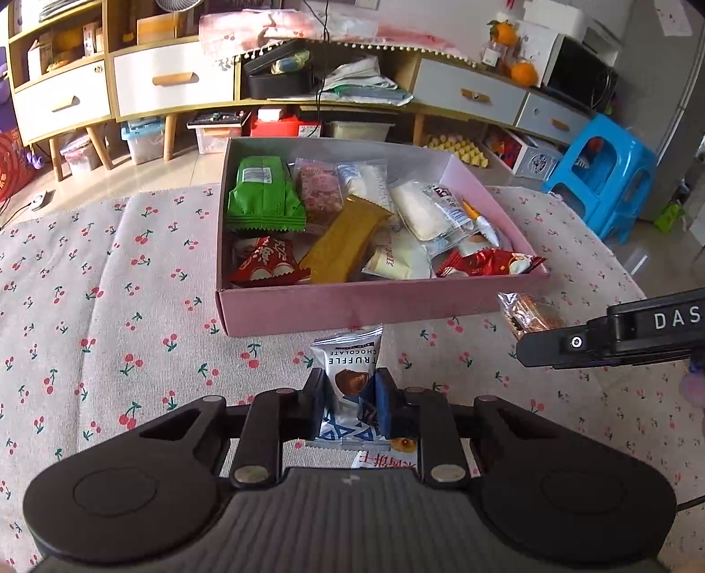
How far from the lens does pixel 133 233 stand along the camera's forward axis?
24.1 centimetres

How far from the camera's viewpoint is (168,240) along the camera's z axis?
24.4 cm

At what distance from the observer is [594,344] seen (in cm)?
11.1

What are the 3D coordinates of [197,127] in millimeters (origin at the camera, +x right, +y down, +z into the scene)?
(-462, -482, 841)

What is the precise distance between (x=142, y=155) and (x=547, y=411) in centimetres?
117.3

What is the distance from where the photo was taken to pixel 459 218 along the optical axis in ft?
0.83

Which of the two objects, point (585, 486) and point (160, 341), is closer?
point (585, 486)

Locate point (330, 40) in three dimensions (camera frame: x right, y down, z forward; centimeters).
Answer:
(-5.9, -68.4, 73.7)

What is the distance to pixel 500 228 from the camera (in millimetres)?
292

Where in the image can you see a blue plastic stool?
[607,174]

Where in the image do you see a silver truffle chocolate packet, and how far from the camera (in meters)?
(348, 357), 0.132 meters

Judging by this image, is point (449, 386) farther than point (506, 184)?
No

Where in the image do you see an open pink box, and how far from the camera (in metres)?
[383,304], 0.208 metres

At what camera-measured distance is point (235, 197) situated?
0.21 m

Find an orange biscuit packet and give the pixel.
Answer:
[383, 463]

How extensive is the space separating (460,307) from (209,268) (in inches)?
7.43

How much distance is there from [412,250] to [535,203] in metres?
0.27

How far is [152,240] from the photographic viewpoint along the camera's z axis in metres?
0.24

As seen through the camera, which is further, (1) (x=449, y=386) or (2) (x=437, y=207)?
(2) (x=437, y=207)

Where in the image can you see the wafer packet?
[527, 313]

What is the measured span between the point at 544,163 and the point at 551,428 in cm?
149.3

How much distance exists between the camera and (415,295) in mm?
210
